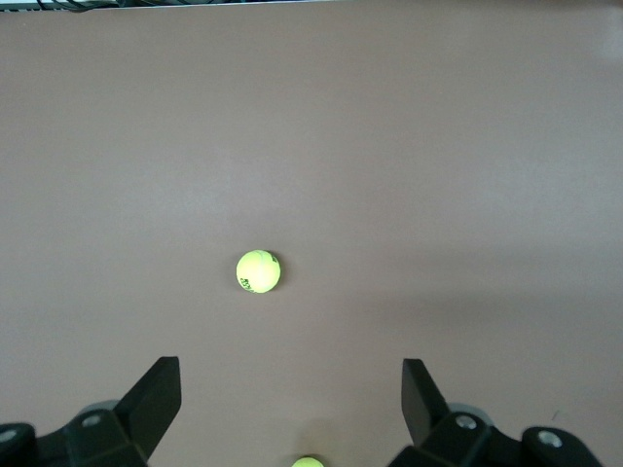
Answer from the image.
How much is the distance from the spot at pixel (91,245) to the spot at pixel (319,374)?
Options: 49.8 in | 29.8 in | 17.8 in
17.8 in
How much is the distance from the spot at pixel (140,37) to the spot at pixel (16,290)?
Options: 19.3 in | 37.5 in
19.3 in
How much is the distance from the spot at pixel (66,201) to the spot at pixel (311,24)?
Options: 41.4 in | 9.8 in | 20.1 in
20.1 in
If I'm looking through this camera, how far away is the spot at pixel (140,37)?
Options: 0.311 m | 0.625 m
0.625 m
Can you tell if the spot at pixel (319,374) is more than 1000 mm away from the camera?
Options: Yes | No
No
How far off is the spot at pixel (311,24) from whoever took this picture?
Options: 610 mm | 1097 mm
610 mm
